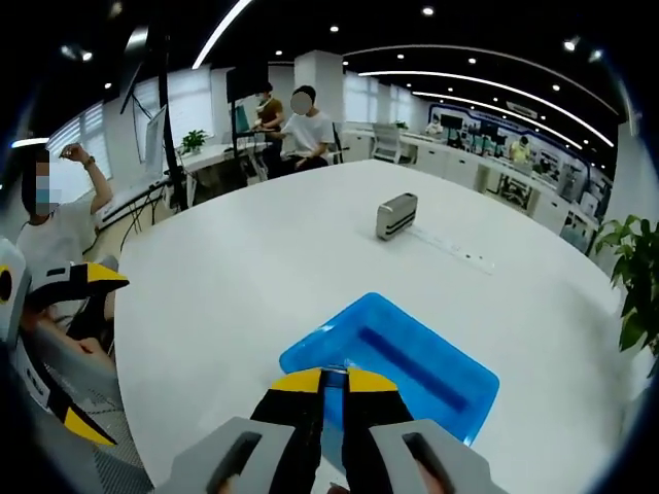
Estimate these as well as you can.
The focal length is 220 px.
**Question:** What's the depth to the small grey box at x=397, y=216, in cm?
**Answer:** Approximately 38.9 centimetres.

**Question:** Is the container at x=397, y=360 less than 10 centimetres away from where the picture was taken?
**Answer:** No.

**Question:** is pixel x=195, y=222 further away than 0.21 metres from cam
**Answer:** Yes.

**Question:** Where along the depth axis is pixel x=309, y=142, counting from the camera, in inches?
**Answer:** Approximately 69.6 inches.

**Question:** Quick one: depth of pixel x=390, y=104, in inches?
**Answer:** Approximately 164.5 inches.

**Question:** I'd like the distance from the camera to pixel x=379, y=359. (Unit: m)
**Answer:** Approximately 0.215 metres.

